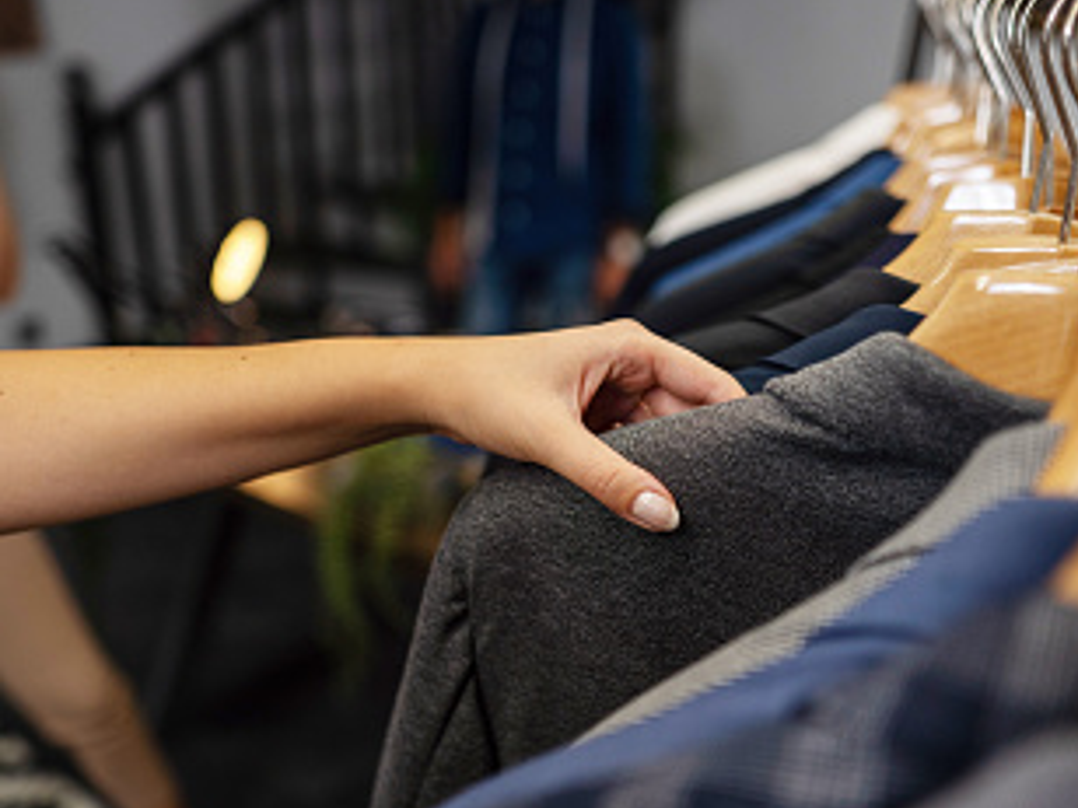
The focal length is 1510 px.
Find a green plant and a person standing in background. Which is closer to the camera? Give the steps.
Green plant: pixel (383, 536), depth ≈ 178.1 cm
Person standing in background: pixel (544, 134), depth ≈ 290.0 cm
Comparison: 178.1 < 290.0
Closer to the camera: green plant
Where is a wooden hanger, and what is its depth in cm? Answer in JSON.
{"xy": [1044, 257], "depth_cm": 81.6}
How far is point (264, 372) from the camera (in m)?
0.895
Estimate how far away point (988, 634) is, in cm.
52.6
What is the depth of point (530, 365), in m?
0.871
